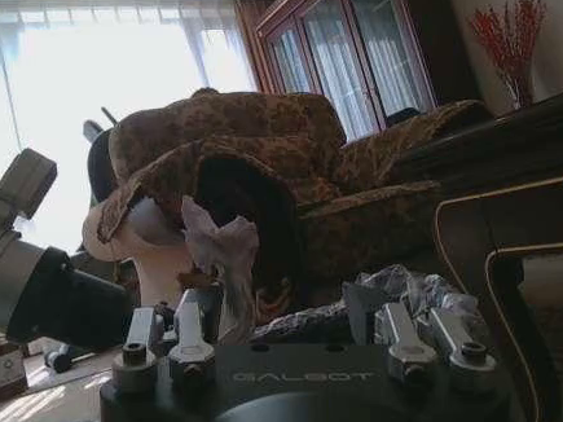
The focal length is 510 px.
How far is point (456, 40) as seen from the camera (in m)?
3.045

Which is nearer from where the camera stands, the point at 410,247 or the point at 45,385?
the point at 410,247

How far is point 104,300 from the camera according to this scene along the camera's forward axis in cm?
35.0

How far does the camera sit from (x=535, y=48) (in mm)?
2750

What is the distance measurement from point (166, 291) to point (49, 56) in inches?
104.85

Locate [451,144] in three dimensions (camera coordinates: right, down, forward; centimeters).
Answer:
(26.5, -10.5, 80.0)

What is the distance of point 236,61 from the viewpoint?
13.589ft

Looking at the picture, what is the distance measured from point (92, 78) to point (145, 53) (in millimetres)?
465

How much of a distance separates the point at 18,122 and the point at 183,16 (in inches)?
60.61

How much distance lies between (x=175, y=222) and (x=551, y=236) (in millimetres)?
713

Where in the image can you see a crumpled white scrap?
(228, 251)

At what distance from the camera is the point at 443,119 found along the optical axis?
5.153ft

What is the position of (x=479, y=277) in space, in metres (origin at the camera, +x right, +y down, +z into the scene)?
(0.327, 0.110, 0.859)

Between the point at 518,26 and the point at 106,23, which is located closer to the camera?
the point at 518,26

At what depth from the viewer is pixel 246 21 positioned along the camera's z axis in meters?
4.235

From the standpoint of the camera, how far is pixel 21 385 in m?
2.221

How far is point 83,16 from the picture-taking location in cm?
359.0

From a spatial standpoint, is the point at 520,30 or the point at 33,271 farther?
the point at 520,30
